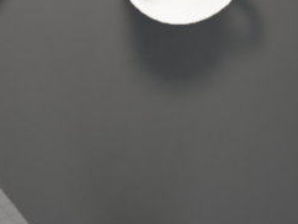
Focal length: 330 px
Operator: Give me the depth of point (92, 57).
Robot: about 31.4 centimeters
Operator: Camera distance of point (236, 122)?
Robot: about 35.7 centimeters
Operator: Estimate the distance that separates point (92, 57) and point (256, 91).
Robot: about 16.8 centimeters
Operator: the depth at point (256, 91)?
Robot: about 34.4 centimeters
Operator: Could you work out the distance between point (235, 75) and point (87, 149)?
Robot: about 17.2 centimeters
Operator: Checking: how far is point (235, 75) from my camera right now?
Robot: about 33.5 centimeters
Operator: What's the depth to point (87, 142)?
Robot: about 35.2 centimeters
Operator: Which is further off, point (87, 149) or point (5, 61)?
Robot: point (87, 149)
